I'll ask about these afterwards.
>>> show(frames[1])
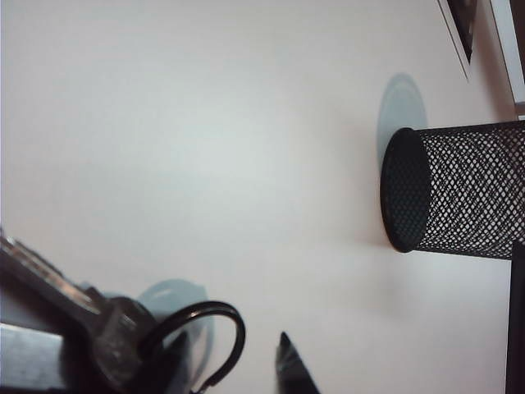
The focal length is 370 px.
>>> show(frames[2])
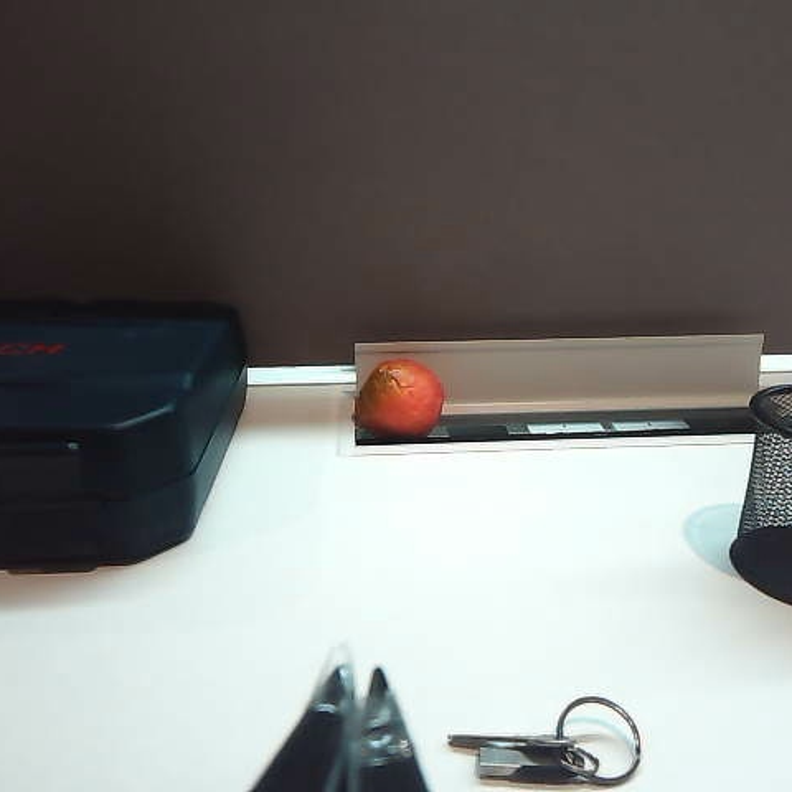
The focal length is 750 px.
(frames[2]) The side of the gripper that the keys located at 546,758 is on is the right.
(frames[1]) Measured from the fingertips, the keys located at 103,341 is 0.032 m away.
